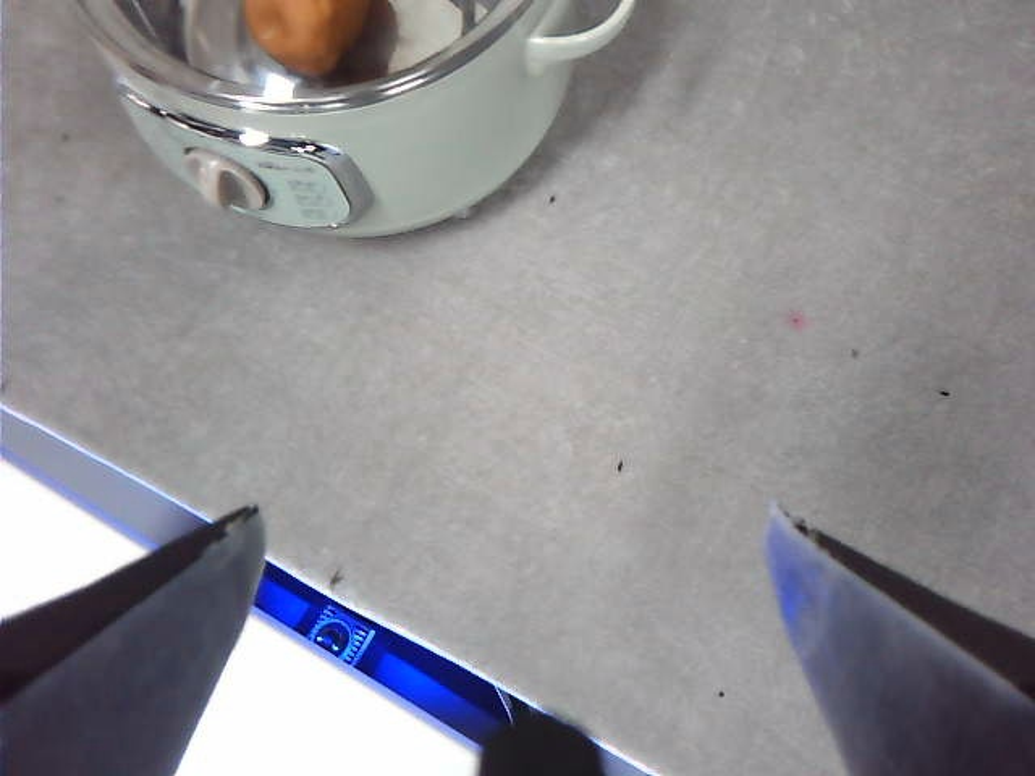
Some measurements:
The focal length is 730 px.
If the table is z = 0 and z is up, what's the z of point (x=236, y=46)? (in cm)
about 7.3 cm
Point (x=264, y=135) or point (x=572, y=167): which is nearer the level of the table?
point (x=572, y=167)
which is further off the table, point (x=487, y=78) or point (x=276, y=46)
point (x=487, y=78)
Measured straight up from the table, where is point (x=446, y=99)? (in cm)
about 11.9 cm
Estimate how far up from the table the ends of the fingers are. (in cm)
about 26.6 cm
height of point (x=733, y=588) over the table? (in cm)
about 0.0 cm
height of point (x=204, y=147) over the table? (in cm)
about 10.5 cm
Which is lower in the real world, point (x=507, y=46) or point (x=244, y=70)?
point (x=244, y=70)
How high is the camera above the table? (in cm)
about 40.2 cm
